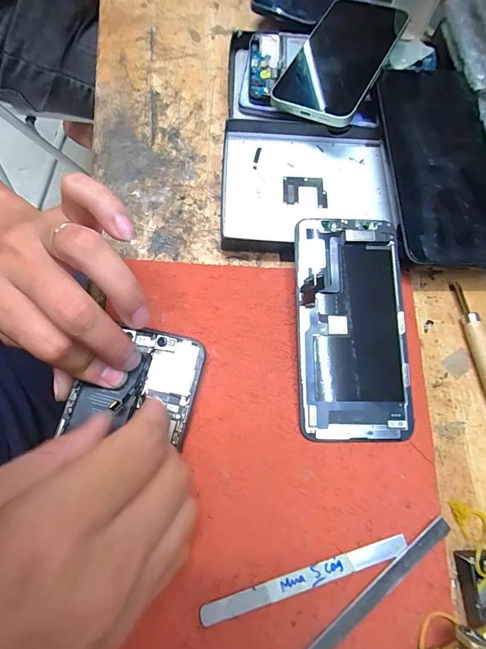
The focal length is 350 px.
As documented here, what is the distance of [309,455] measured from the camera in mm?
205

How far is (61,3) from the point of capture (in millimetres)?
532

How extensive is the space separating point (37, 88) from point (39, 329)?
61.0cm

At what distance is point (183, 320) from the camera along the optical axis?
8.99 inches

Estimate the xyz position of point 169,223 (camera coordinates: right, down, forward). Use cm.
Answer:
(-5.3, -7.4, 25.6)

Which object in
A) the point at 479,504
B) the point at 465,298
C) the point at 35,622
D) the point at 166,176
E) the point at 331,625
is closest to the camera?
the point at 35,622

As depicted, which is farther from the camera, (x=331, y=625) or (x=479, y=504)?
(x=479, y=504)

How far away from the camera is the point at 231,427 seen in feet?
0.684

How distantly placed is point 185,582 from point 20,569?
11.3 centimetres

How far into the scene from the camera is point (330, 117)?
249mm

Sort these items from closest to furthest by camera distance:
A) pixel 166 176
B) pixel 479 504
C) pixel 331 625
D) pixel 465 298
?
pixel 331 625
pixel 479 504
pixel 465 298
pixel 166 176

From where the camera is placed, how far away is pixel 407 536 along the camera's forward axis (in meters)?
0.193

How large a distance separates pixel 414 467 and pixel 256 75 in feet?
1.007

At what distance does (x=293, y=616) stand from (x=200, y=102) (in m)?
0.357

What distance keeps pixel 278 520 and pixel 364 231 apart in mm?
183

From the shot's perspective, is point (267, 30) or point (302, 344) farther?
point (267, 30)

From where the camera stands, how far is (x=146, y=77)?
0.296 meters

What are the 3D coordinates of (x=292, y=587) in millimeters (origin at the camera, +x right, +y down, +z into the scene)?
(26, 137, 183)

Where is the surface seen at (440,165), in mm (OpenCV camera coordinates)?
(176, -142, 314)

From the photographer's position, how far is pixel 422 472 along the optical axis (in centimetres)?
20.4

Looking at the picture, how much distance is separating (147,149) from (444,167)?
25.5cm

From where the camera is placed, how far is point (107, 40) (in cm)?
30.5
